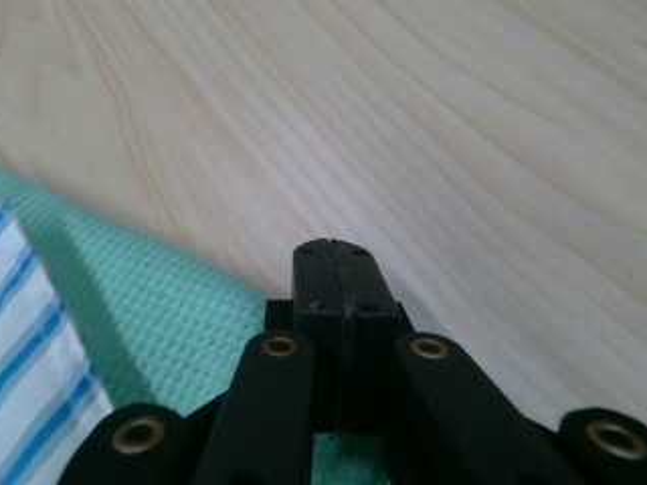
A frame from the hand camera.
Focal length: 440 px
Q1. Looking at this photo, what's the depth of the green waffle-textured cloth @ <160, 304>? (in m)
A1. 0.095 metres

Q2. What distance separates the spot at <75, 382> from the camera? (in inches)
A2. 3.4 inches

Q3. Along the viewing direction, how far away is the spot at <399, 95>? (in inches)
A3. 5.9 inches

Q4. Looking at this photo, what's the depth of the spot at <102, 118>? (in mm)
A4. 145 millimetres

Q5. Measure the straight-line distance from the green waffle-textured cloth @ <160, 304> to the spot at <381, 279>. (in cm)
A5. 4.8 centimetres

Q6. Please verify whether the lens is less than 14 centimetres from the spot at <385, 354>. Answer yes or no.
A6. Yes

